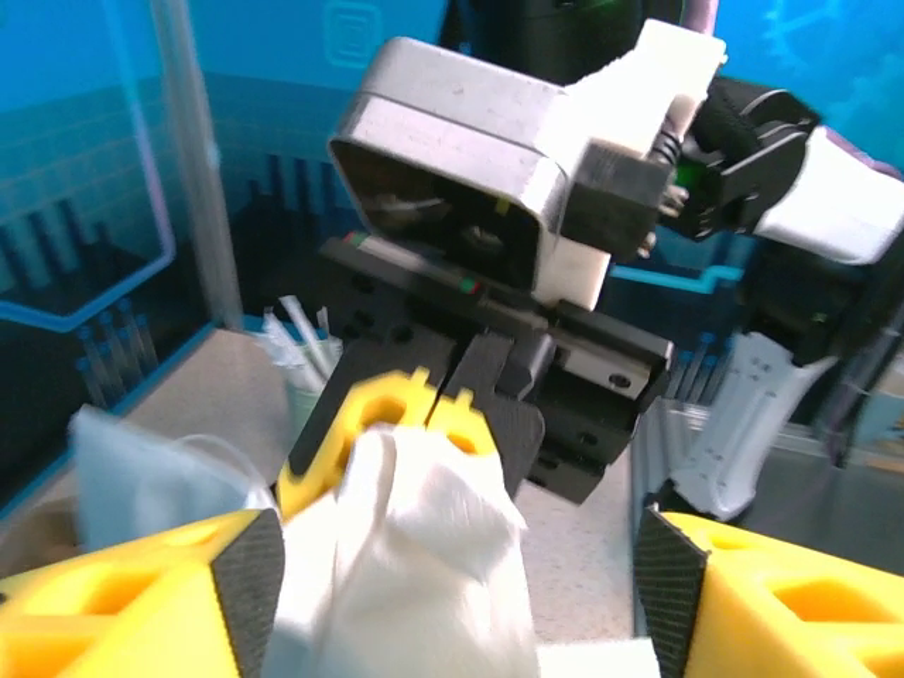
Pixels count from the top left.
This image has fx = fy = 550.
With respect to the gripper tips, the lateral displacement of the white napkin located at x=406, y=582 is 0.4 in left.
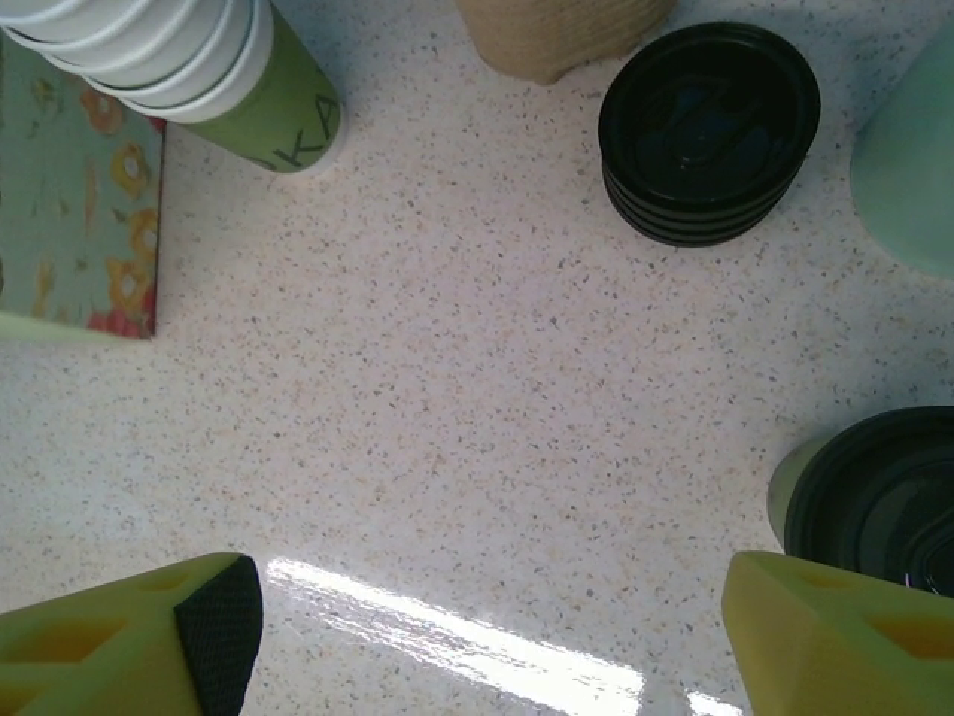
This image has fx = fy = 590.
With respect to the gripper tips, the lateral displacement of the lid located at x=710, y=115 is 4.1 in right.
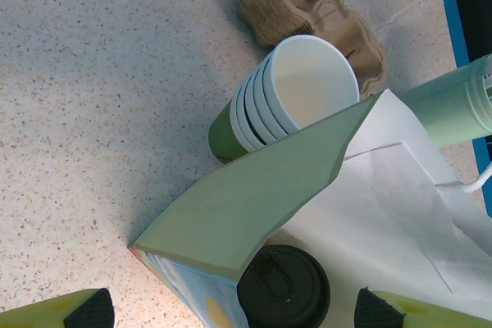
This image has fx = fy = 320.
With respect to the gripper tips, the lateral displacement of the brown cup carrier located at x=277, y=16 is 1.9 in right.
